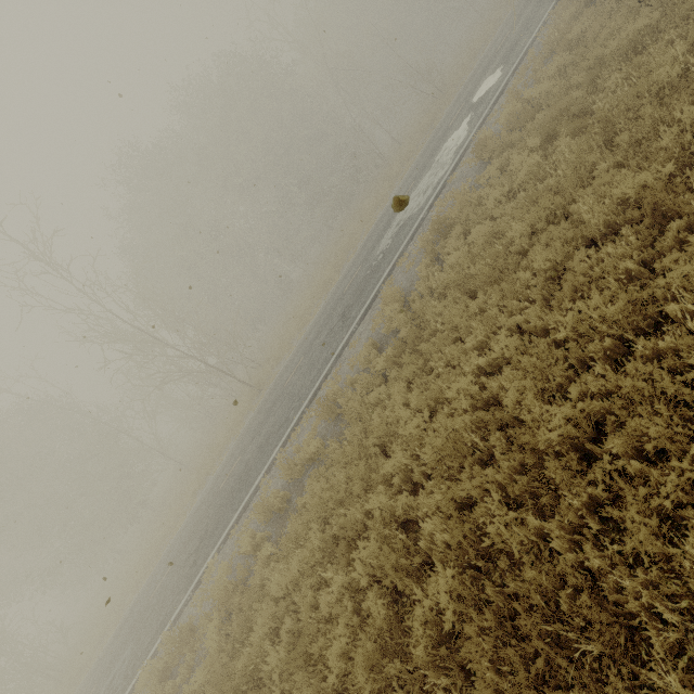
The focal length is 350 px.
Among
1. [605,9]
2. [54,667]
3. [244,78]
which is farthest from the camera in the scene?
[244,78]

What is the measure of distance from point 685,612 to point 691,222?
399 centimetres

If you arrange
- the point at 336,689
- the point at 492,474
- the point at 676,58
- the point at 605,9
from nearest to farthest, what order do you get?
1. the point at 492,474
2. the point at 336,689
3. the point at 676,58
4. the point at 605,9

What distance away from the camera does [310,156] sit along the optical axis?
29.2 meters

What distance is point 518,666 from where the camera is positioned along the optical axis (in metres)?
2.91

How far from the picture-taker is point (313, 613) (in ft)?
17.4

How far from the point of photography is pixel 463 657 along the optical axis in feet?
11.1

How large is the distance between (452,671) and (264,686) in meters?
4.10

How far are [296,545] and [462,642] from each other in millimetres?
4177

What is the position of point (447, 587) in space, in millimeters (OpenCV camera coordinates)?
(1055, 2527, 3650)

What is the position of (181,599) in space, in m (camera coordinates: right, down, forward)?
(-5.28, 8.04, 11.07)

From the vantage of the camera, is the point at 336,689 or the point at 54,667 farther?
the point at 54,667

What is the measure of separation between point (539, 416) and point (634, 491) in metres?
1.15

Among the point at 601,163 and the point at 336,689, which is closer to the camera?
the point at 336,689

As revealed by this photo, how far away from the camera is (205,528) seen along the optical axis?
42.7 feet

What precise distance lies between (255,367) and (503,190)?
20.6m

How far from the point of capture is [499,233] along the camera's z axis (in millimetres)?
7316

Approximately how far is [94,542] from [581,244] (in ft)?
112

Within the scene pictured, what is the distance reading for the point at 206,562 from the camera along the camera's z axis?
11.1 meters

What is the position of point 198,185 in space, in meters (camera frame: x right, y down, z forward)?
(-12.43, -13.52, 29.14)

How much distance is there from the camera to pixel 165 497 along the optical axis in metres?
27.5

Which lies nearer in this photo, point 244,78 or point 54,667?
point 54,667

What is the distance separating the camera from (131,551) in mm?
24984
